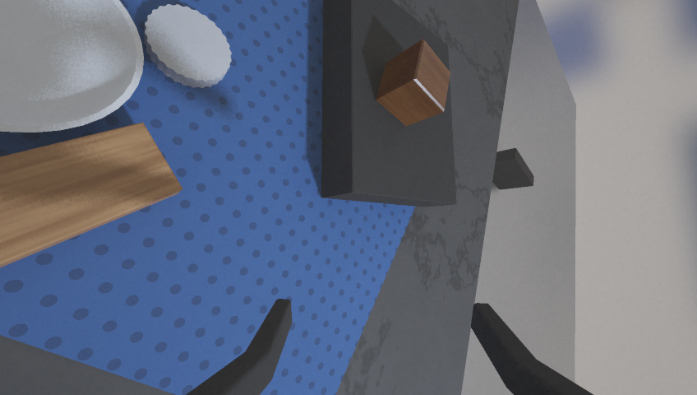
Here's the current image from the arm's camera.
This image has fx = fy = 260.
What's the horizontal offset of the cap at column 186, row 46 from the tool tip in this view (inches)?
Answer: 4.7 inches left.
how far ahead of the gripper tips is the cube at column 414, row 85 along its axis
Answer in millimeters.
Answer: 124 millimeters.
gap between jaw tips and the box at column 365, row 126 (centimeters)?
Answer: 15.3 centimeters.
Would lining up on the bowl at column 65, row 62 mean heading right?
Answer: No.
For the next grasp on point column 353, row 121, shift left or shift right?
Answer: Left.
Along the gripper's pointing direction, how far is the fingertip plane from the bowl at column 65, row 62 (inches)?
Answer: 2.1 inches.
